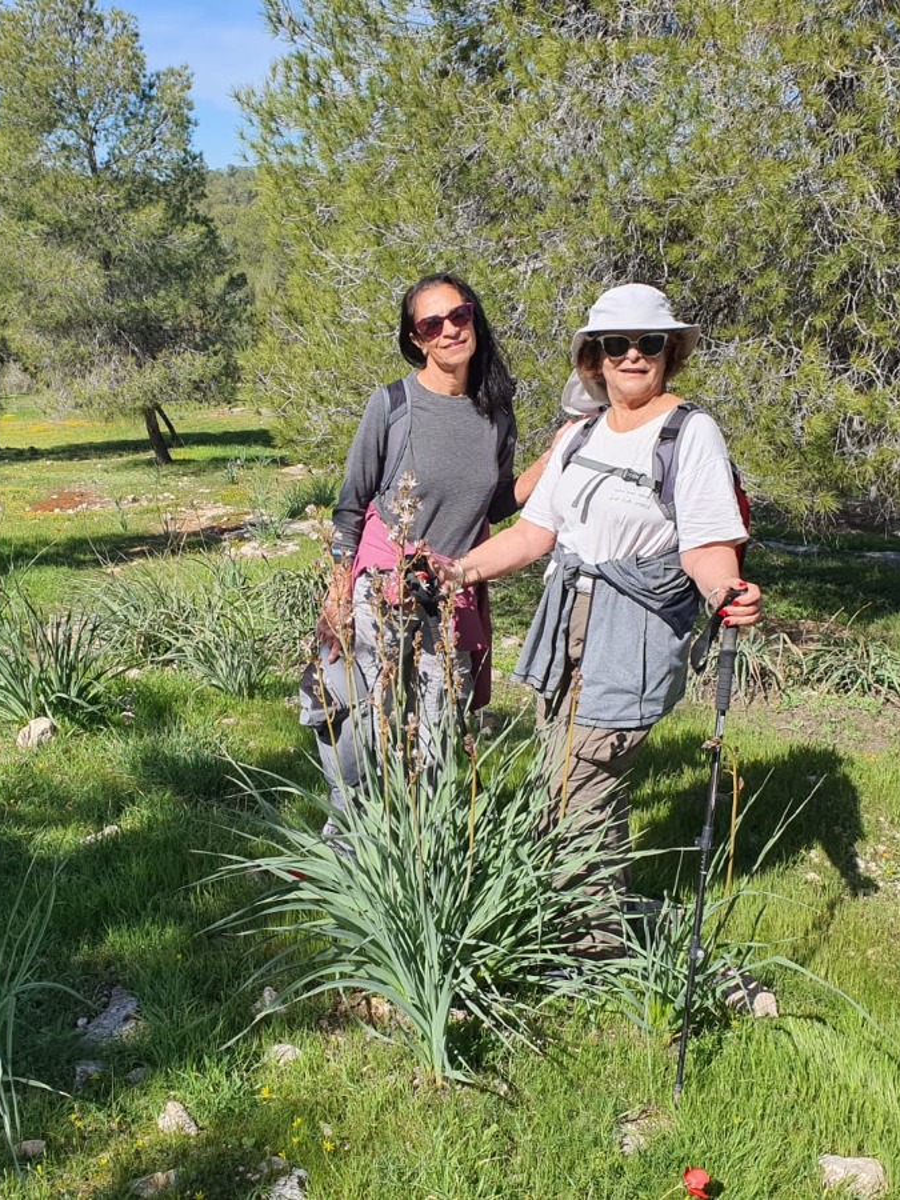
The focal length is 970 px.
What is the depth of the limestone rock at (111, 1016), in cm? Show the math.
Edge pixels: (126, 990), (88, 1043)
Real span ≈ 19.6 cm
Span in the image = √((126 − 88)² + (1043 − 990)²) = 65 px
Depth = focal length × real span / span in the image = 970 × 19.6 / 65 = 292.5 cm
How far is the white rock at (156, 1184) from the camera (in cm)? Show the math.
Edge pixels: (129, 1192), (176, 1173)
Real span ≈ 12.0 cm
Span in the image = √((176 − 129)² + (1192 − 1173)²) = 51 px
Depth = focal length × real span / span in the image = 970 × 12.0 / 51 = 228.2 cm
